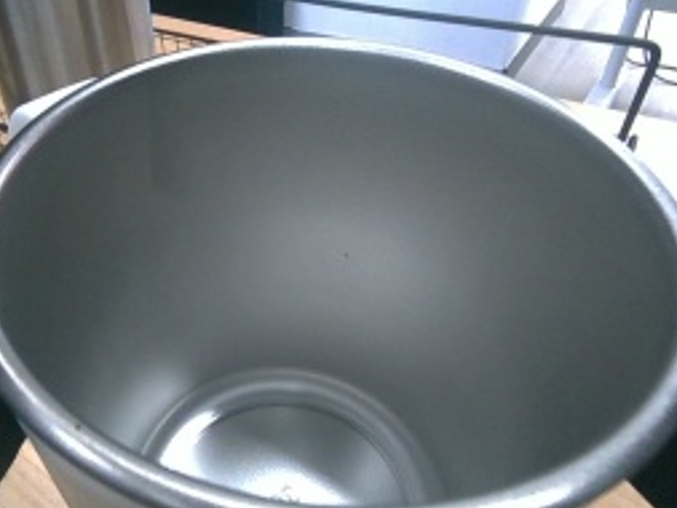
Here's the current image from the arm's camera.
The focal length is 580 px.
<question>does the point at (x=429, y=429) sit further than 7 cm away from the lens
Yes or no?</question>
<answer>Yes</answer>
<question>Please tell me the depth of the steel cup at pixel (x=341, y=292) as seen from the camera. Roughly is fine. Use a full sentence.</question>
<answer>Measured from the camera, the steel cup at pixel (x=341, y=292) is 13 cm away.</answer>
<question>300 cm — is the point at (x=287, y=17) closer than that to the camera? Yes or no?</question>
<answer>Yes</answer>
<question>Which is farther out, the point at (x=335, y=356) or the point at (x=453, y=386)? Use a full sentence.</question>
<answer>Of the point at (x=335, y=356) and the point at (x=453, y=386), the more remote from the camera is the point at (x=335, y=356).</answer>
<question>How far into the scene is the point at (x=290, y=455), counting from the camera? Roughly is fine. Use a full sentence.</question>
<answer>The estimated depth of the point at (x=290, y=455) from the camera is 13 cm.</answer>
